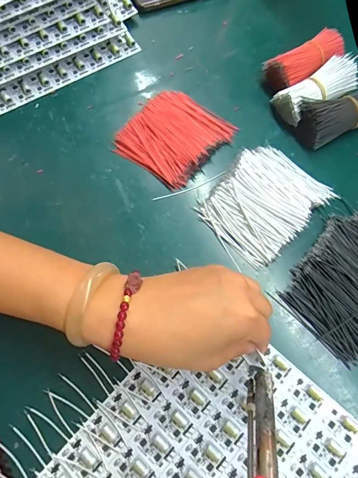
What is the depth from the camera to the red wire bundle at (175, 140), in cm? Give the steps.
Edge pixels: (113, 150), (236, 128)
True size across the view ≈ 13.2 cm
Size in the image = √((236 − 113)² + (150 − 128)²) = 125 px
Focal length ≈ 340 px
Distance = focal length × true size ÷ size in the image = 340 × 13.2 ÷ 125 = 35.9 cm
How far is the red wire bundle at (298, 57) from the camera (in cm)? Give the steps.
Edge pixels: (264, 83), (343, 39)
True size across the view ≈ 10.2 cm
Size in the image = √((343 − 264)² + (83 − 39)²) = 90 px
Distance = focal length × true size ÷ size in the image = 340 × 10.2 ÷ 90 = 38.5 cm
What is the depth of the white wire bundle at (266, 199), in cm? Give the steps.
Edge pixels: (298, 166), (228, 244)
True size across the view ≈ 10.3 cm
Size in the image = √((298 − 228)² + (244 − 166)²) = 105 px
Distance = focal length × true size ÷ size in the image = 340 × 10.3 ÷ 105 = 33.4 cm
